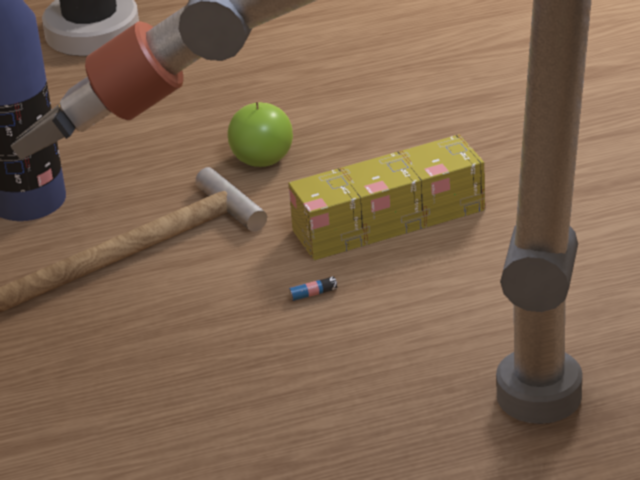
Work out how far the battery at column 313, row 288 is from the point at column 322, row 371.
1) 0.04 m 2) 0.12 m 3) 0.07 m
2) 0.12 m
how far is it the box at column 387, row 196 to the hammer at column 140, row 238
1) 0.27 m 2) 1.26 m 3) 0.59 m 4) 0.13 m
1) 0.27 m
Quick one: the hammer at column 140, row 238 or the point at column 557, row 42, which is farther out from the camera?
1) the point at column 557, row 42 2) the hammer at column 140, row 238
2) the hammer at column 140, row 238
depth of the point at column 322, row 371
1) 3.90 m 2) 1.93 m
2) 1.93 m
